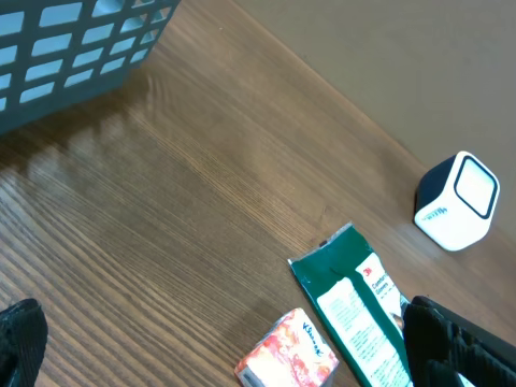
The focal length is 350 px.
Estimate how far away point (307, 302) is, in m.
0.334
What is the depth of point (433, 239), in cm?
51.2
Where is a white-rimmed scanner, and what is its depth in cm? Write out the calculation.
Location: (458, 188)
Endpoints: (428, 172), (487, 231)
Size in the image = sqrt((487 - 428)^2 + (231 - 172)^2) = 83 px
Real size ≈ 11.9 cm
Distance = focal length * real size / size in the image = 350 * 11.9 / 83 = 50.2 cm
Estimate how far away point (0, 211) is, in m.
0.240
